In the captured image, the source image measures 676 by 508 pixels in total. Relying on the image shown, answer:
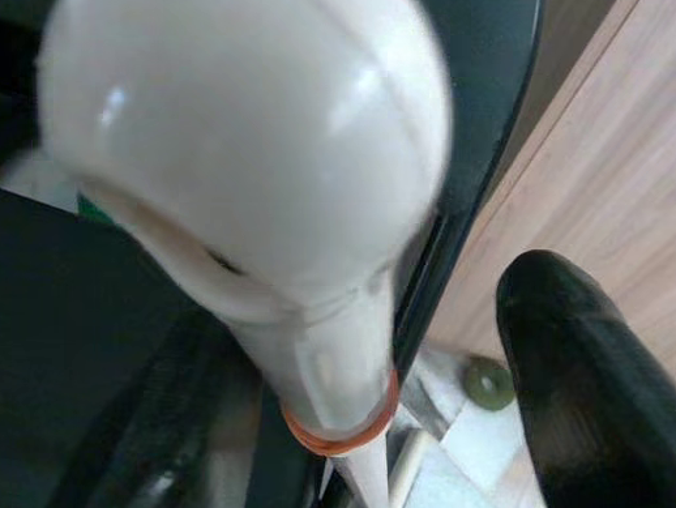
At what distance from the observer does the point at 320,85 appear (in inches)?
1.97

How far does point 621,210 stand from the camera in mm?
567

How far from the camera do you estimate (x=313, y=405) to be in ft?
0.273

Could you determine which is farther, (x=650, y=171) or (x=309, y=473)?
(x=650, y=171)

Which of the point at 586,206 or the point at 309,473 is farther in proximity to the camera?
the point at 586,206

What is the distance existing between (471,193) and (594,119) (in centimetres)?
31.4

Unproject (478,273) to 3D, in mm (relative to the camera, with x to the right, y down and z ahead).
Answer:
(182, 25, 685)

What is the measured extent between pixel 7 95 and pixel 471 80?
0.908 m

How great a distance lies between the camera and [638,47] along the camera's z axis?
442 millimetres

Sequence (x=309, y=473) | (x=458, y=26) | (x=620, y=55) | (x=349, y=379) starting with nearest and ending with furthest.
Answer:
(x=349, y=379) < (x=458, y=26) < (x=309, y=473) < (x=620, y=55)

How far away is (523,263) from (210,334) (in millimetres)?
55

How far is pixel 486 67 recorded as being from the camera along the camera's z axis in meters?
0.237

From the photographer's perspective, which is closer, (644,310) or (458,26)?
(458,26)

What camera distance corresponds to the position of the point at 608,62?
0.455 m

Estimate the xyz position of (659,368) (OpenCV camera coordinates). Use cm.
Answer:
(3.9, 1.4, 6.3)

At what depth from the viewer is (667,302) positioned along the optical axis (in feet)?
2.149

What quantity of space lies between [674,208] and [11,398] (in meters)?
0.611

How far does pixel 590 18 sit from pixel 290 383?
0.481 meters

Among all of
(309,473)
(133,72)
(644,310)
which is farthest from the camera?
(644,310)

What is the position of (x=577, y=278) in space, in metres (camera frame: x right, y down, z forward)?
(0.038, 0.004, 0.084)

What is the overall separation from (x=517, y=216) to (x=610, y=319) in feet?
1.828

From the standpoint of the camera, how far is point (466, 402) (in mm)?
857

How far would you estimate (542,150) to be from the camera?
0.532 metres
